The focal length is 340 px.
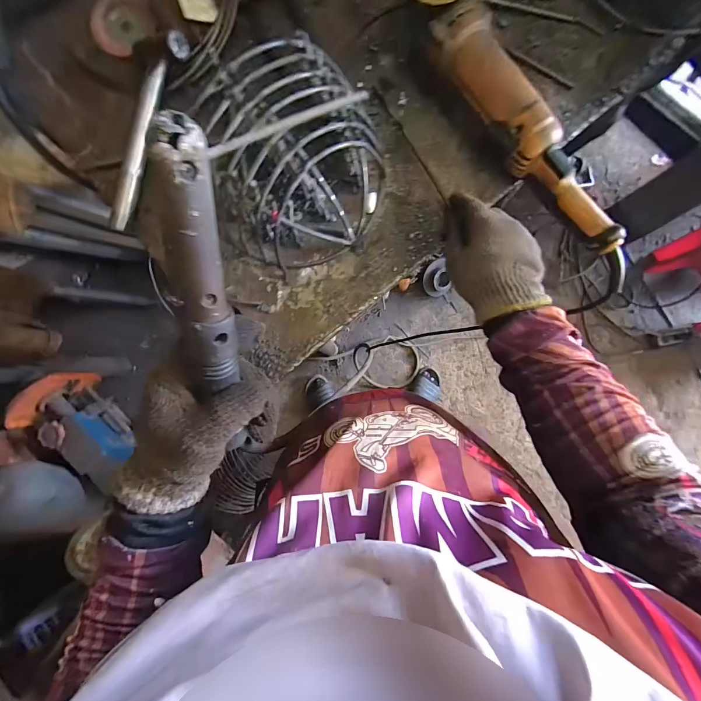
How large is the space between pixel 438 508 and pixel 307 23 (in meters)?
0.573

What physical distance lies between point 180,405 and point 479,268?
0.308 metres

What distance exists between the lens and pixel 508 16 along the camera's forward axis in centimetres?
43.2

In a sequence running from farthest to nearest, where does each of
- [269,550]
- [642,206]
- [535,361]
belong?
1. [642,206]
2. [535,361]
3. [269,550]

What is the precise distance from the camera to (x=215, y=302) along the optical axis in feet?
0.701

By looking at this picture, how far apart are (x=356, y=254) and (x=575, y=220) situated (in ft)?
0.820

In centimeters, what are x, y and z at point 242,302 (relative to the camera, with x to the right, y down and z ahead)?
(-13.3, -5.9, 42.1)

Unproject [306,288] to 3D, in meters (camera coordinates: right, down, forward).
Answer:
(-0.055, -0.078, 0.425)

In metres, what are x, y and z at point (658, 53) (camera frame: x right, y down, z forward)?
(0.363, -0.349, 0.401)

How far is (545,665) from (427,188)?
0.439 m

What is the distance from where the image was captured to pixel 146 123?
1.374 feet

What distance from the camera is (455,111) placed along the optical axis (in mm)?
427

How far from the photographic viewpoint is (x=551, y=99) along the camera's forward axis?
0.432 meters

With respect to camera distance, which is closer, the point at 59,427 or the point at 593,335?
the point at 59,427

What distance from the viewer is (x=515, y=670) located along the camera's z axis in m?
0.132

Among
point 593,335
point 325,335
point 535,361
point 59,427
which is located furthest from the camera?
point 593,335

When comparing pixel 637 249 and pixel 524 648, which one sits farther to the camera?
pixel 637 249

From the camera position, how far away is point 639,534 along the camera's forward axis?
0.237 m

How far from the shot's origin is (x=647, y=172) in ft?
4.124

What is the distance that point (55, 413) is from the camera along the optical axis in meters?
0.975

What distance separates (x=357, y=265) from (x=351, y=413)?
18.9 cm

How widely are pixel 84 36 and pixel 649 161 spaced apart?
167.8 cm
